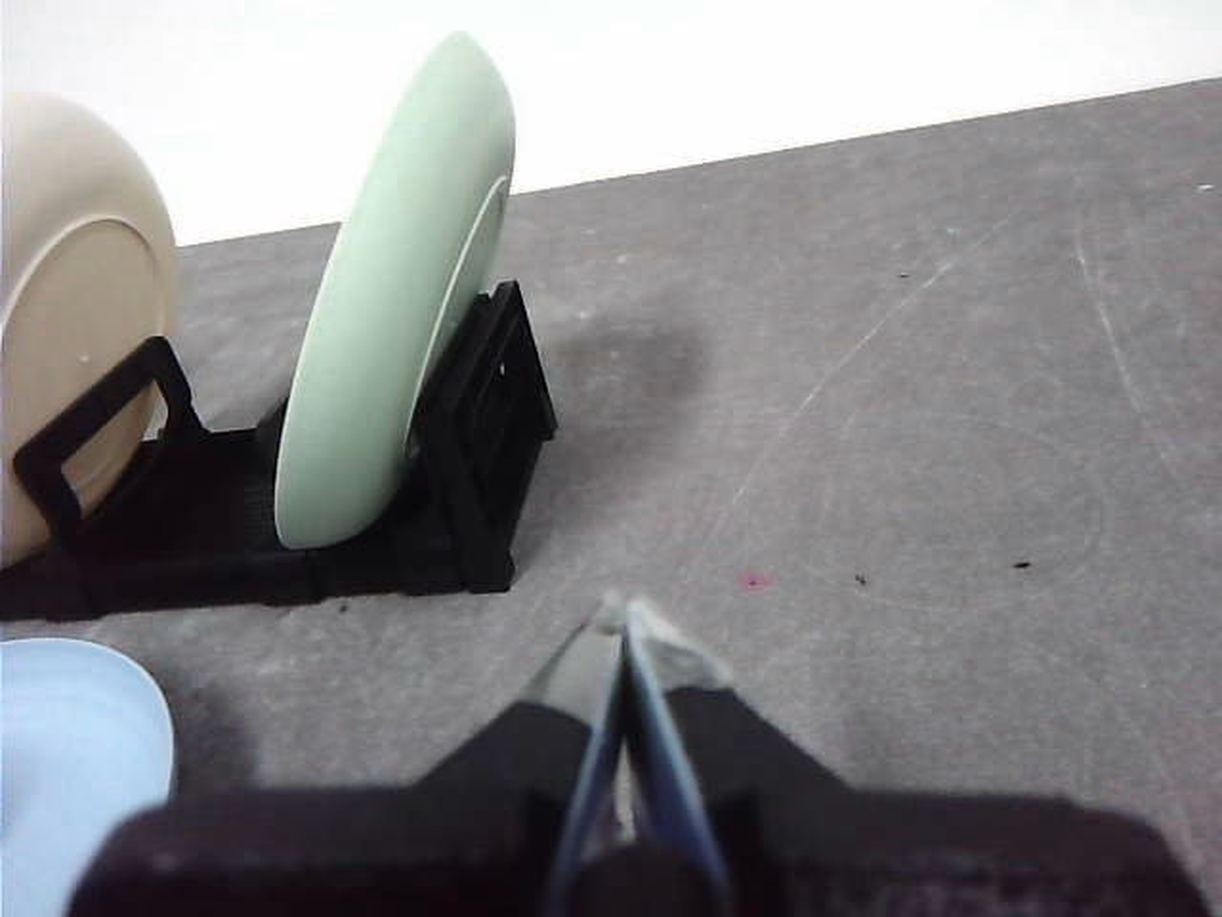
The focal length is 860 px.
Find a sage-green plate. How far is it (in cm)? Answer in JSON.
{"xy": [409, 266], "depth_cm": 24.6}
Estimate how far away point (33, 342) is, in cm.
31.7
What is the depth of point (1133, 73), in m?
0.675
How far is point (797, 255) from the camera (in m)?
0.541
